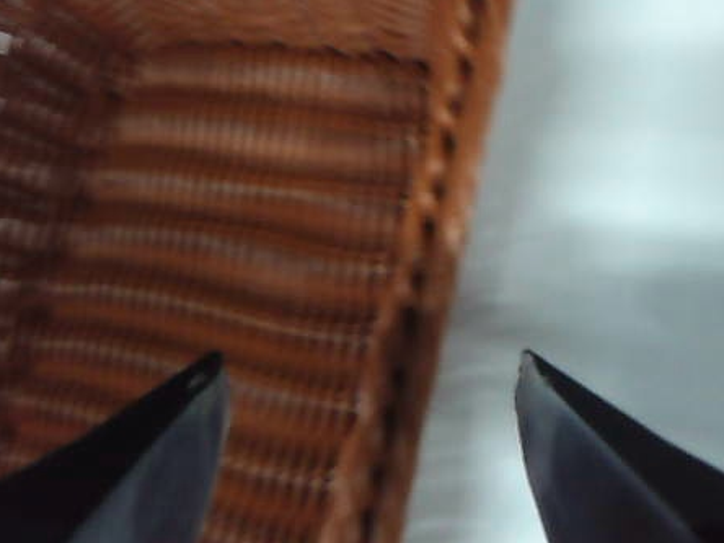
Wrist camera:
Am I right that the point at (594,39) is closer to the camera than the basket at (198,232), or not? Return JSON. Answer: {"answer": true}
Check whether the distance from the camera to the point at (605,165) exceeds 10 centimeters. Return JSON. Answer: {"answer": true}
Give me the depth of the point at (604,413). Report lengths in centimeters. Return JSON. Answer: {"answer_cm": 10.7}
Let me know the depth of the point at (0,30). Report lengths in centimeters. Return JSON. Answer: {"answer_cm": 25.9}
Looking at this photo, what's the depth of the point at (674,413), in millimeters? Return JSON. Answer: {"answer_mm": 199}
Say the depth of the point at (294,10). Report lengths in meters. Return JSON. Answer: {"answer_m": 0.240}
